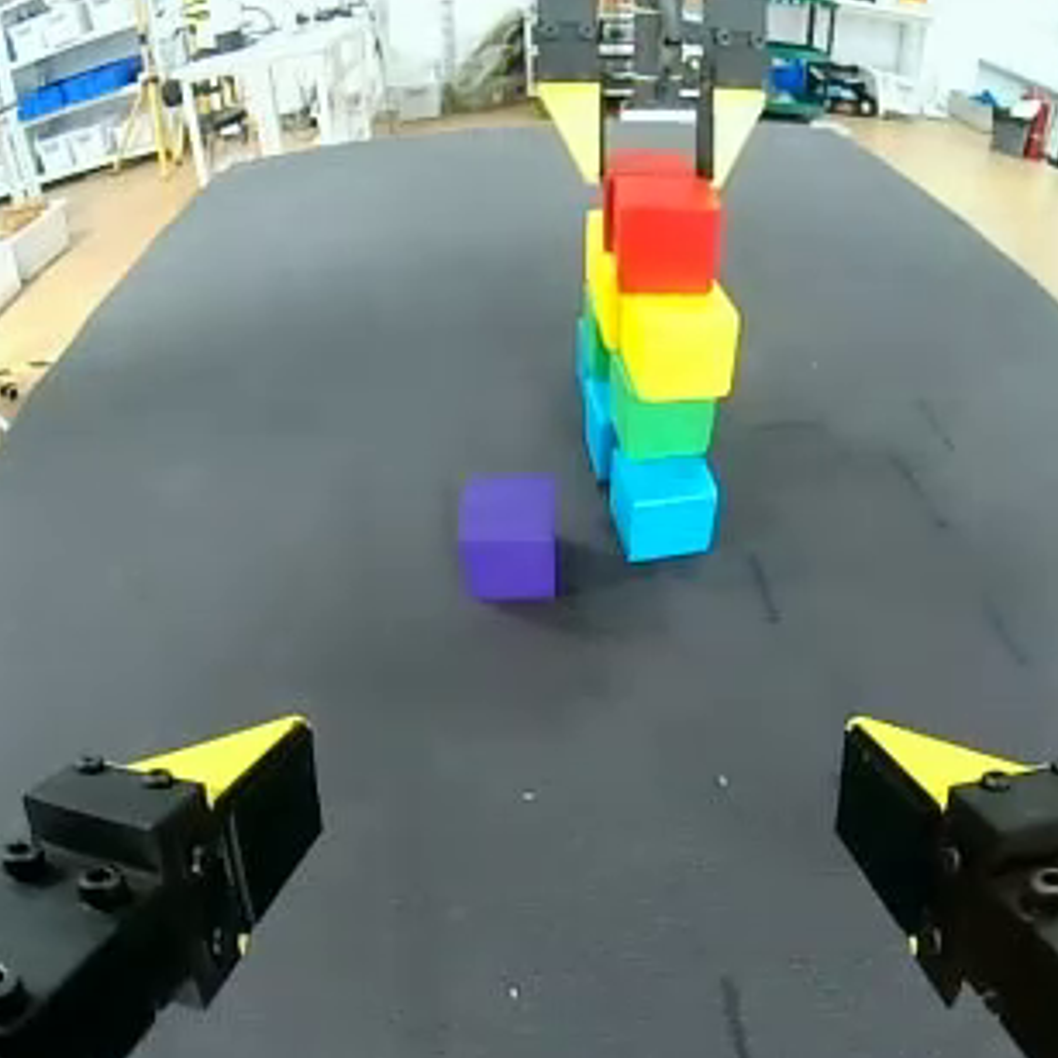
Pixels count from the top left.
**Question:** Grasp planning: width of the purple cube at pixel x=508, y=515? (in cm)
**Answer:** Somewhere near 3.0 cm.

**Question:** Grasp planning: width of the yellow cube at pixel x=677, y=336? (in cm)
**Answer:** Somewhere near 3.7 cm.

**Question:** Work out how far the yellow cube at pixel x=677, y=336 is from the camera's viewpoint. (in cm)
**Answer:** It's roughly 21.6 cm from the lens.

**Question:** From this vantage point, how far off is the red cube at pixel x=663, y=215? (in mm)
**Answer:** It's roughly 205 mm from the lens.

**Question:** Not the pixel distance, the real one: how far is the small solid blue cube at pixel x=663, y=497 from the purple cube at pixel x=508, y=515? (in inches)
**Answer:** It comes to 2.0 in.

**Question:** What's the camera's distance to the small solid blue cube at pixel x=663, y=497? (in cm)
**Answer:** 24.1 cm, roughly.

